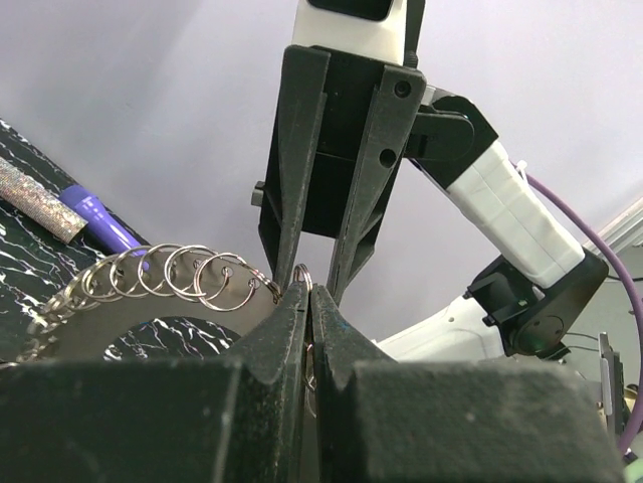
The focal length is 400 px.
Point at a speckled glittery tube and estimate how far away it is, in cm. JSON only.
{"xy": [21, 190], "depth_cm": 49.2}
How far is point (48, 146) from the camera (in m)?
0.662
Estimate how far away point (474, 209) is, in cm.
33.8
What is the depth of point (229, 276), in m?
0.152
